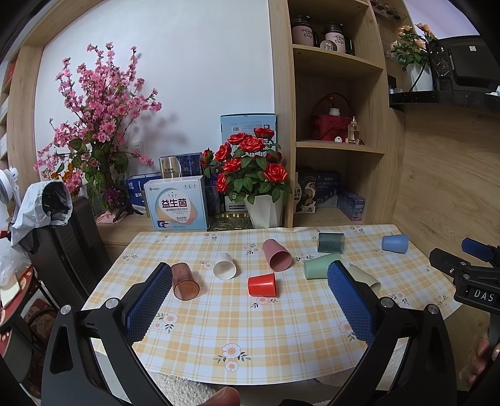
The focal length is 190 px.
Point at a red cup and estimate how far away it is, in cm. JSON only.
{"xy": [262, 285], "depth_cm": 44.4}
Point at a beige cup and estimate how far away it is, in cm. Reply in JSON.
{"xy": [358, 274], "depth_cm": 43.8}
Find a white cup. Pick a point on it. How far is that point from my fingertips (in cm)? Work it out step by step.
Where the fingertips would meet: pixel (248, 257), depth ≈ 13.1 cm
White cup: pixel (224, 268), depth ≈ 53.3 cm
Ahead = object depth − fingertip depth = 53.3 − 13.1 = 40.2 cm
Right of the fingertips ≈ -6.9 cm
Down from the fingertips ≈ 14.0 cm
Total distance = √(ahead² + right² + down²) = √(40.2² + (-6.9)² + 14.0²) = 43.1 cm
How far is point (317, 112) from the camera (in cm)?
86.2
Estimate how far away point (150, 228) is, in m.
0.89
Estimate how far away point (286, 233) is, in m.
0.75
